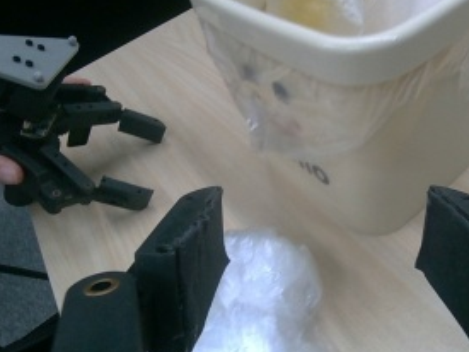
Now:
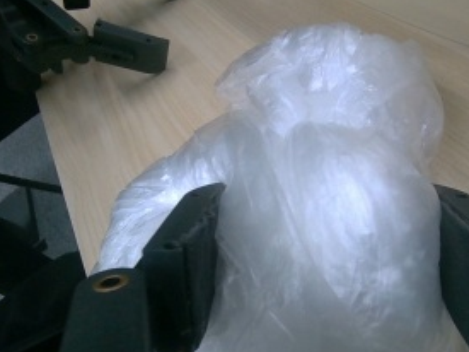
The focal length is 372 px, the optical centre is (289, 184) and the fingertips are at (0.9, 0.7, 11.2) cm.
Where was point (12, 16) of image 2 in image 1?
[44, 178]
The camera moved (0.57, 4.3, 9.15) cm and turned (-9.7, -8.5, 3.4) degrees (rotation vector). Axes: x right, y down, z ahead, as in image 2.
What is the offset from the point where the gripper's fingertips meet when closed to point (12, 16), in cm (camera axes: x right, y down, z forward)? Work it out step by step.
In image 1: (44, 178)
Lens distortion: small
With the camera's turn undone = (44, 178) rotated by (9.7, 8.5, -3.4) degrees = (112, 129)
Parallax in y = 129 − 16 = 113 px
Pixels from centre = 129 − 184 = -55 px
Depth = (focal length × move down − pixels from centre × move ahead) / parallax = (372 × 4.3 − (-55) × 9.15) / 113 = (1599.6 − (-503.25)) / 113 = 2102.85 / 113 = 18.6 cm
Right of the camera ≈ -14.0 cm
Down from the camera ≈ -8.5 cm
From the fingertips = (right, down, depth) − fingertips = (-14.0, -8.5, 18.6) − (0.9, 0.7, 11.2) = (-14.9, -9.2, 7.4) cm
Between the fingers? no
